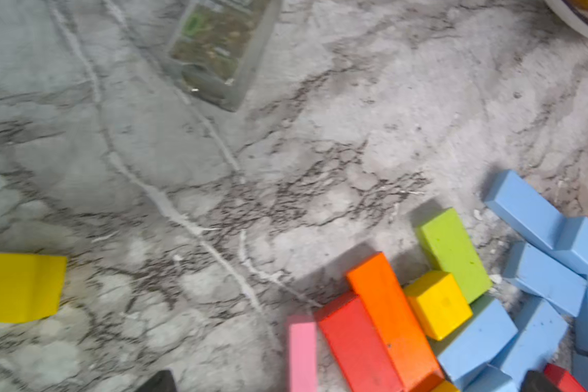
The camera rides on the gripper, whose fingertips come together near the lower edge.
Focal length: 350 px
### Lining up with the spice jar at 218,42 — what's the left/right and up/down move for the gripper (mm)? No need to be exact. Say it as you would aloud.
left by sixty-seven millimetres, up by seventy millimetres

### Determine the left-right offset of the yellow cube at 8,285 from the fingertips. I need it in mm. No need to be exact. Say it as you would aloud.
left by one hundred fifty-seven millimetres

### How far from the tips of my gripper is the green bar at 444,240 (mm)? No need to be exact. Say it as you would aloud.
one hundred sixty millimetres

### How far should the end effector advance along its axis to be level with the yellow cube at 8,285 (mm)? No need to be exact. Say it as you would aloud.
sixty-five millimetres

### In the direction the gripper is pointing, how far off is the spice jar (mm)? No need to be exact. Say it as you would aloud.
one hundred forty-three millimetres

